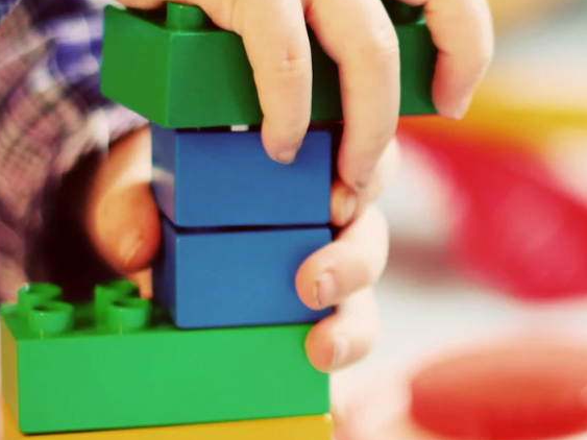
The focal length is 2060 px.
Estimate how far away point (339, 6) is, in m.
0.411
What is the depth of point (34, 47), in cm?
55.5
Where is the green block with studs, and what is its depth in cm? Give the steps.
Location: (221, 71)
Endpoints: (102, 65), (434, 71)
Size in the image = √((434 - 102)² + (71 - 65)²) = 332 px
Real size ≈ 6.6 cm
Depth = focal length × real size / size in the image = 2060 × 6.6 / 332 = 41.0 cm
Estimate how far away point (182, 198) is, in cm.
41.8
